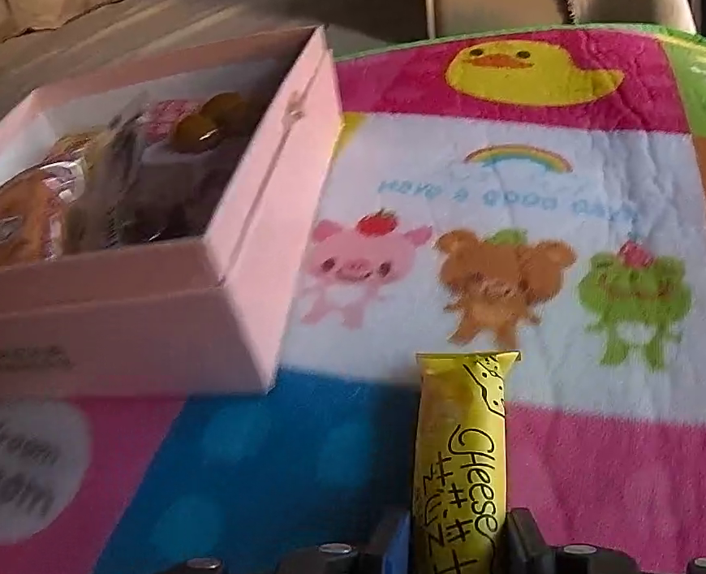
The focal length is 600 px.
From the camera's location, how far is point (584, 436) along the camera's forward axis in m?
0.177

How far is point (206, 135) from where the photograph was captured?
284mm

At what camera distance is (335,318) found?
0.769ft

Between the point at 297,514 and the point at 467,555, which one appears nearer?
the point at 467,555

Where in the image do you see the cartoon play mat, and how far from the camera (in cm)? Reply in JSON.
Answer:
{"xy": [527, 170], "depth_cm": 29.3}

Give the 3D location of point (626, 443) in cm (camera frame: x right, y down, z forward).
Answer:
(8.5, 4.8, 17.2)

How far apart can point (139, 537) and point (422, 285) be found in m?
0.142

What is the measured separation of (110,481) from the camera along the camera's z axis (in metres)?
0.194

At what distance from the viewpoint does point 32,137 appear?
342mm

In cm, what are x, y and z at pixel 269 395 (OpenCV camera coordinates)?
(-3.0, 3.8, 21.2)

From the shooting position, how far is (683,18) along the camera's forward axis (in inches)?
20.30

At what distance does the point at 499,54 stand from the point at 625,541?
36.7 centimetres

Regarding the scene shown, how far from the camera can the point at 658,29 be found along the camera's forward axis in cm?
45.9

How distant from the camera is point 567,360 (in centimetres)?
20.1

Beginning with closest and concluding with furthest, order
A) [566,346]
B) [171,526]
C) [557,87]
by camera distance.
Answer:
[171,526]
[566,346]
[557,87]

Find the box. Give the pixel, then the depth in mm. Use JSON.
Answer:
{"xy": [122, 324], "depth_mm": 194}

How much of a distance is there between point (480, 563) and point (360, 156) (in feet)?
0.807

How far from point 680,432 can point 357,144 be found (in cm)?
23.2

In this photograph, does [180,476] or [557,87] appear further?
[557,87]
